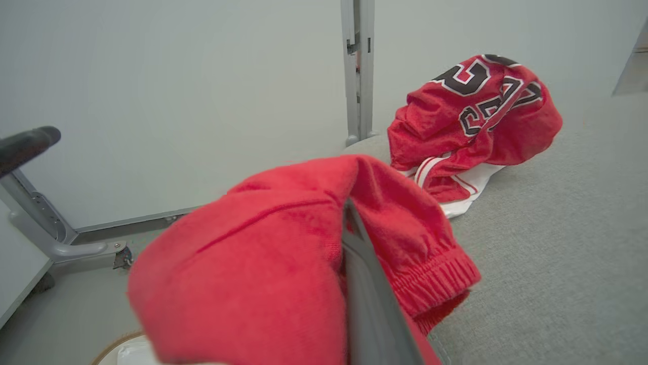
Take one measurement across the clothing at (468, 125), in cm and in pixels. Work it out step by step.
Actual span ≈ 12.9 cm
Endpoints: (433, 79), (501, 168)
Span in the image = sqrt((501 - 433)^2 + (168 - 79)^2) = 112 px
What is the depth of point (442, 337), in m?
0.189
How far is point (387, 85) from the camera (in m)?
0.703
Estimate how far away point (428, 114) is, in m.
0.279
